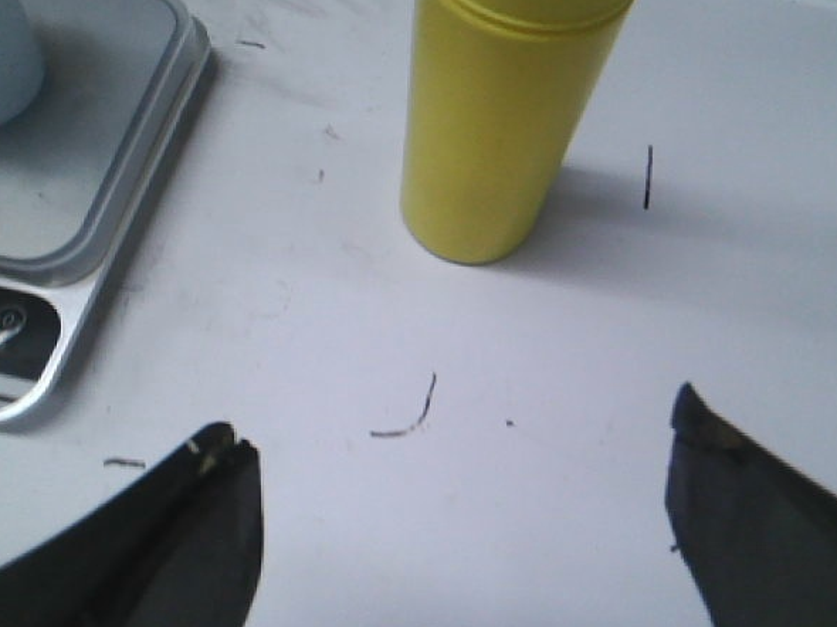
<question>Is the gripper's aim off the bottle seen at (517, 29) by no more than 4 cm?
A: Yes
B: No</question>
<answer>B</answer>
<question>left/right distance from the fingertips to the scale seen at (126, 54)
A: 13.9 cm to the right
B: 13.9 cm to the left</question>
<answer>B</answer>
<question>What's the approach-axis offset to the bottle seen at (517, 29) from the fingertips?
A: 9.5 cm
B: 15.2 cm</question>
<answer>A</answer>
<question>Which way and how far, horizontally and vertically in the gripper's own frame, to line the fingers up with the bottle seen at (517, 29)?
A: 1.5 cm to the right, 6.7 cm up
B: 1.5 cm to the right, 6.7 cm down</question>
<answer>A</answer>
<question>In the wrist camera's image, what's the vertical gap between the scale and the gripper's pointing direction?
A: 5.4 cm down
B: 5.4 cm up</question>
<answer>B</answer>
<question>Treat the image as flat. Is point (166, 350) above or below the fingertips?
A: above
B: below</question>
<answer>A</answer>
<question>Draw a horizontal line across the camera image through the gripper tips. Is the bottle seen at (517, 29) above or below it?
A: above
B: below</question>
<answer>A</answer>
